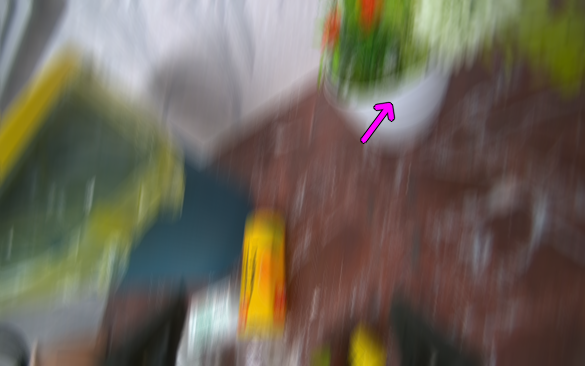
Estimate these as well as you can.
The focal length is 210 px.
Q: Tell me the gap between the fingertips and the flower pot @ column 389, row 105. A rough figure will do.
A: ~20 centimeters
